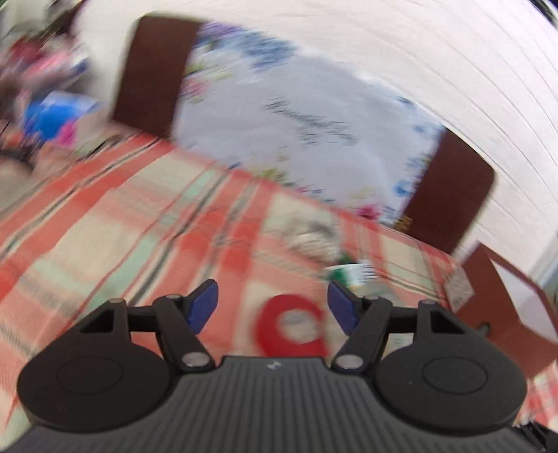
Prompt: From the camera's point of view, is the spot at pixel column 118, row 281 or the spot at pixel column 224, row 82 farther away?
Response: The spot at pixel column 224, row 82 is the farther one.

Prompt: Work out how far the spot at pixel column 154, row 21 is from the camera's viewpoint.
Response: 338 mm.

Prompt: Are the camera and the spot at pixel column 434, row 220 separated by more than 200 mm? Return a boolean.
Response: true

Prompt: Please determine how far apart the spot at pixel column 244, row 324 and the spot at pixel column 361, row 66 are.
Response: Just about 434 mm.

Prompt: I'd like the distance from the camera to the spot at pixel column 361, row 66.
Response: 373 mm, roughly.

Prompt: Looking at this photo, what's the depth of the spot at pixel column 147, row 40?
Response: Somewhere near 356 mm.

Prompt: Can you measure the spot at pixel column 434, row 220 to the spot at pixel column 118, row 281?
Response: That's roughly 557 mm.

